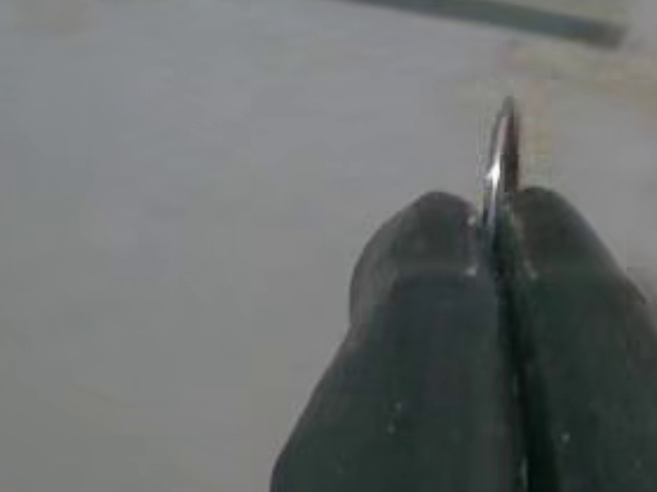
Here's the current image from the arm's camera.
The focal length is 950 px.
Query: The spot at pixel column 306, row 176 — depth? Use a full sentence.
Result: In this image, the depth of the spot at pixel column 306, row 176 is roughly 37.1 cm.
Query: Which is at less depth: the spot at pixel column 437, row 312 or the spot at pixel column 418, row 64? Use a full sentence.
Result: In the comparison between the spot at pixel column 437, row 312 and the spot at pixel column 418, row 64, the closer to the camera is the spot at pixel column 437, row 312.
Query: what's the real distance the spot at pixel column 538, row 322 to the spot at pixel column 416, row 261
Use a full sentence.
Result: As the crow flies, the spot at pixel column 538, row 322 to the spot at pixel column 416, row 261 is 1.3 cm.
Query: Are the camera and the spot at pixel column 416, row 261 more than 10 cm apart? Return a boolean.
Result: false
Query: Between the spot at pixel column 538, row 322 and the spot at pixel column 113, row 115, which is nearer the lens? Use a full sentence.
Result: Between the spot at pixel column 538, row 322 and the spot at pixel column 113, row 115, the nearer to the camera turns out to be the spot at pixel column 538, row 322.
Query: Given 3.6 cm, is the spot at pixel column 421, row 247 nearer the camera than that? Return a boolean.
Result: false
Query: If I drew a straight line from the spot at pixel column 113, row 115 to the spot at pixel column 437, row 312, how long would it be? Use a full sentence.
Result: A straight line from the spot at pixel column 113, row 115 to the spot at pixel column 437, row 312 would be 34.4 cm long.
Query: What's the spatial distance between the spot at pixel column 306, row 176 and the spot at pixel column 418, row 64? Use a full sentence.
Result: A string stretched from the spot at pixel column 306, row 176 to the spot at pixel column 418, row 64 would measure 6.7 cm.
